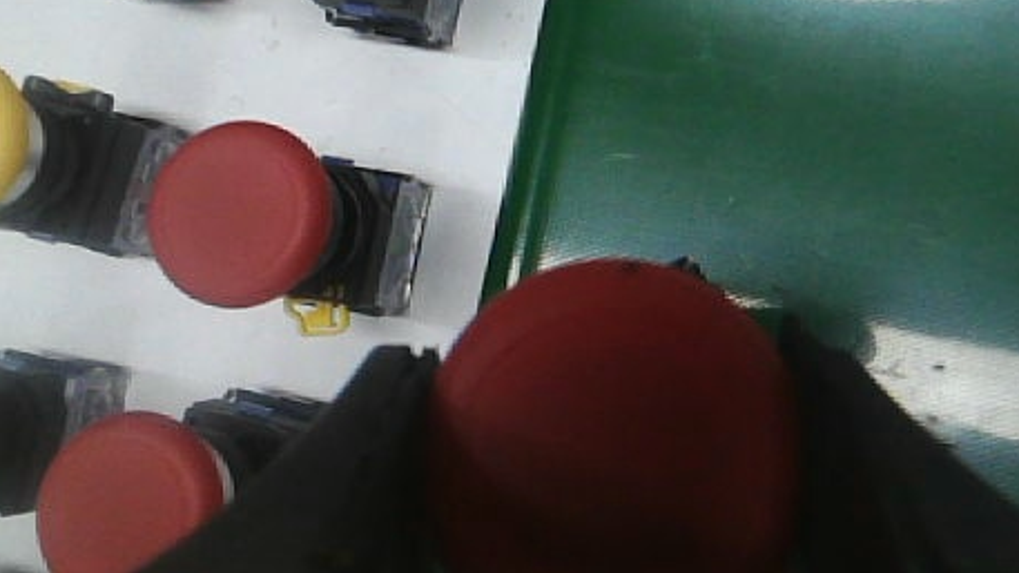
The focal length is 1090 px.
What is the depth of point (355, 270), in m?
0.255
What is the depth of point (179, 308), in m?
0.298
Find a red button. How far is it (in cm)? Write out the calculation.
Position in the image: (239, 208)
Endpoints: (239, 123), (239, 306)
Span in pixels = 306 - 123 = 183 px
Actual span: about 3.7 cm
Distance = focal length * actual span / span in pixels = 1090 * 3.7 / 183 = 22.0 cm
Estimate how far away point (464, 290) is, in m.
0.286
